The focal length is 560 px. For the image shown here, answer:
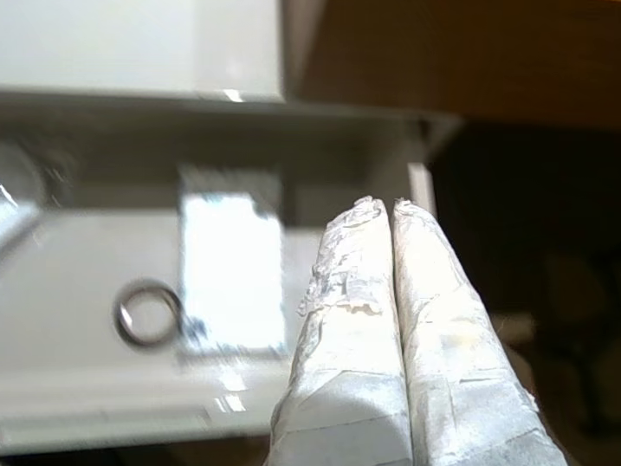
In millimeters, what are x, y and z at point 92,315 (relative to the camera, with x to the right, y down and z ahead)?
(-209, 80, 549)

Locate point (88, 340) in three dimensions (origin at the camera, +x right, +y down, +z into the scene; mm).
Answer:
(-210, 103, 541)

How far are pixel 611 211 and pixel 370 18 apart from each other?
1079mm

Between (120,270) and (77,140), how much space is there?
0.14 m

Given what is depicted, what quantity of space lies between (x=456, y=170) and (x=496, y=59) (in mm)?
781

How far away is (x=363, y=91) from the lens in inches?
16.05

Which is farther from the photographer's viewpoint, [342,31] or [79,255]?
[79,255]

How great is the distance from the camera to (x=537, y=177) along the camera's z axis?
117.6 cm

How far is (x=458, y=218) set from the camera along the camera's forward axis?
110.2 cm

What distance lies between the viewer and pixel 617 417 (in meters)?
1.10

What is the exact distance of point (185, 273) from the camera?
1.781 ft

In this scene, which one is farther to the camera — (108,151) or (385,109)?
(108,151)

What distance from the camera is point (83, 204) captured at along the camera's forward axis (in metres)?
0.58

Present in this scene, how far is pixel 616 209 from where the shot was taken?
3.951ft

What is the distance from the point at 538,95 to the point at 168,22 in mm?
281

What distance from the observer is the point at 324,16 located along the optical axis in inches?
12.91

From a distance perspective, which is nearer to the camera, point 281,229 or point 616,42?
point 616,42

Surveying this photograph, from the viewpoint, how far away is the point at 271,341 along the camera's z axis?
0.54 m

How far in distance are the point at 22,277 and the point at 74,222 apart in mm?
71

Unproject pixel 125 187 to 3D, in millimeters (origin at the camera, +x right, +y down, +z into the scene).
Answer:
(-189, -46, 591)

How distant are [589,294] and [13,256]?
1046mm
